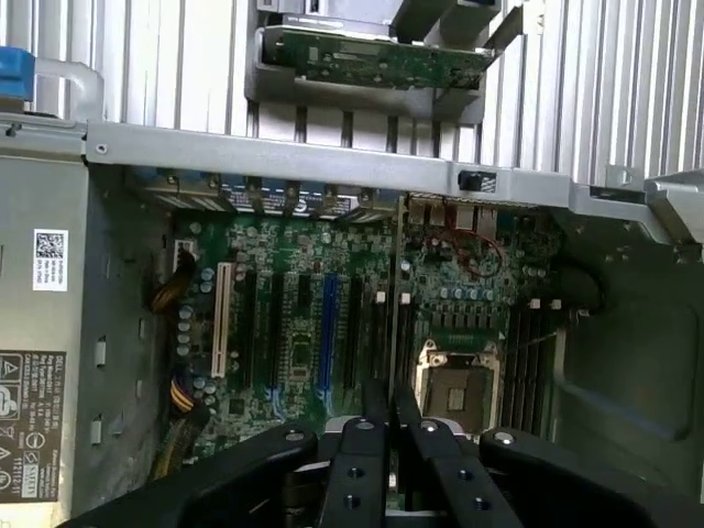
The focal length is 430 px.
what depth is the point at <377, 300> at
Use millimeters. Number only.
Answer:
348
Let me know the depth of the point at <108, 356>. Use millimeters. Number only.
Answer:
222
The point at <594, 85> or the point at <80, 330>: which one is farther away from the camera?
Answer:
point at <594, 85>
